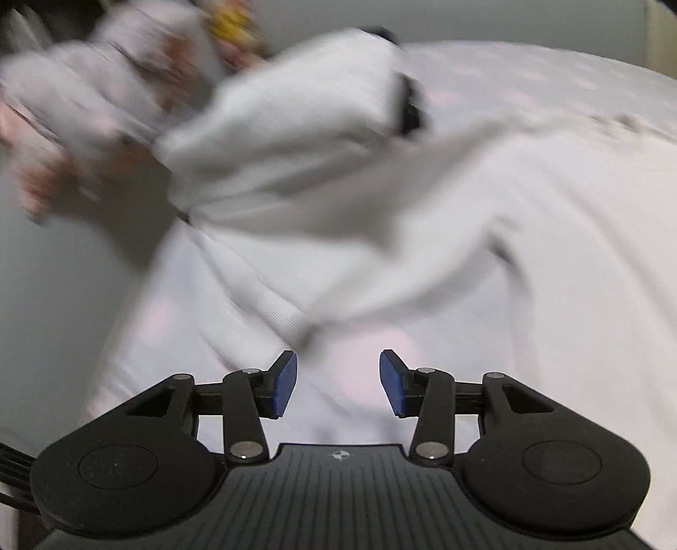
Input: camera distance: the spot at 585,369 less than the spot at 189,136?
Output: Yes
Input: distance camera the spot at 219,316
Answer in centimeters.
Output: Approx. 33.0 cm
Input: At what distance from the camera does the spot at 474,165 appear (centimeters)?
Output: Approx. 35.0 cm
